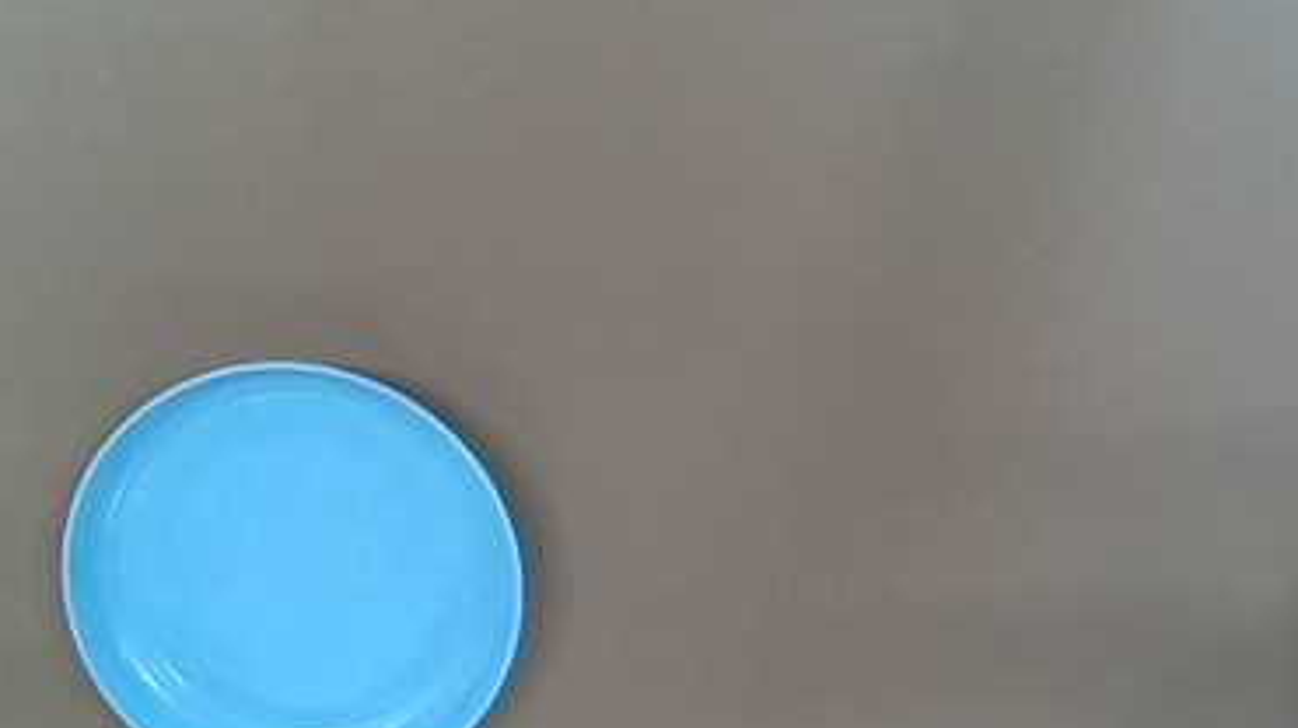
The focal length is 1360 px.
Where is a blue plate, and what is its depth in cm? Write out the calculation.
Location: (295, 572)
Edge pixels: (64, 582), (519, 582)
Size in the image = 519 - 64 = 455 px
True size ≈ 19.8 cm
Distance from the camera = focal length * true size / size in the image = 1360 * 19.8 / 455 = 59.2 cm
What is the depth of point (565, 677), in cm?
61.7
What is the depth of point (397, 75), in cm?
56.1
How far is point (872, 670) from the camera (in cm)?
61.6
